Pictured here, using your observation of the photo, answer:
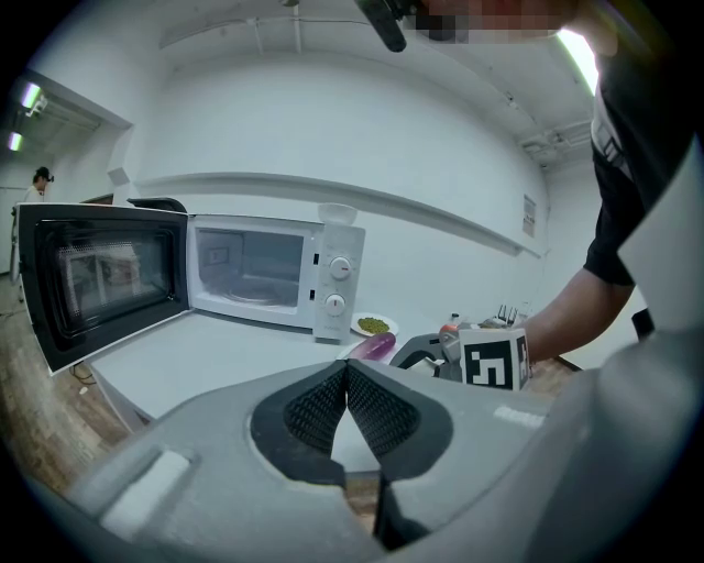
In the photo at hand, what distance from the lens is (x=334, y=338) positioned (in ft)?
1.18

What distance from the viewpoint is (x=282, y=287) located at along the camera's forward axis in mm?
549

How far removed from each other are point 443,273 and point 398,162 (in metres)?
1.21

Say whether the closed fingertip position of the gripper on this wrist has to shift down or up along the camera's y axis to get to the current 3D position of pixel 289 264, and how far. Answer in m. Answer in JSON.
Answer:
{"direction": "up", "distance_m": 0.107}

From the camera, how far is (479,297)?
1.84 meters

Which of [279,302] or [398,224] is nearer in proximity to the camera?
[279,302]

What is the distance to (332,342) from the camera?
14.68 inches

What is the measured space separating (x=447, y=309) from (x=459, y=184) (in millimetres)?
1391

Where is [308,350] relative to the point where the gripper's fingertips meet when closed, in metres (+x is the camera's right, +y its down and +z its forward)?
(-0.094, 0.098, 0.220)

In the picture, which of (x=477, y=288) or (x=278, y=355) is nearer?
(x=278, y=355)

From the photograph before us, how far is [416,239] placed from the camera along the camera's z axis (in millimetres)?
1553

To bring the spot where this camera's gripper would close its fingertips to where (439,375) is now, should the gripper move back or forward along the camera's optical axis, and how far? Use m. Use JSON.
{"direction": "forward", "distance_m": 0.084}

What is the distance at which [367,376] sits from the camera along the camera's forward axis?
0.08 metres

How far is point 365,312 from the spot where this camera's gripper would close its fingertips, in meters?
0.45

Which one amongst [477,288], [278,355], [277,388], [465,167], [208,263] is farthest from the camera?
[477,288]

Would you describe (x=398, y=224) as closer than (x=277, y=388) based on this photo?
No

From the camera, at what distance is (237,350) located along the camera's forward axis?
0.910ft

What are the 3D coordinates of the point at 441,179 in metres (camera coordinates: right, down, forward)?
(0.887, -0.953, 1.343)

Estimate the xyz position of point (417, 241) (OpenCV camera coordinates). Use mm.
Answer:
(674, -369, 1559)

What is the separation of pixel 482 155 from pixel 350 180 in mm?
1651

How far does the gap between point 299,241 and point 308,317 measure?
0.566ft

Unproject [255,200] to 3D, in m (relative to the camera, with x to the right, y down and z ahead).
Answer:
(-0.826, -0.689, 1.278)

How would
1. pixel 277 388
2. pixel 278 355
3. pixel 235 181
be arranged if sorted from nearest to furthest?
pixel 277 388
pixel 278 355
pixel 235 181

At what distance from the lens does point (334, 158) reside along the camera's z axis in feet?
3.90

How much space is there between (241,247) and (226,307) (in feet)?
0.98

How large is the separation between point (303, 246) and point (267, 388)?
30.9 centimetres

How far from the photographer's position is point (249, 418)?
43 mm
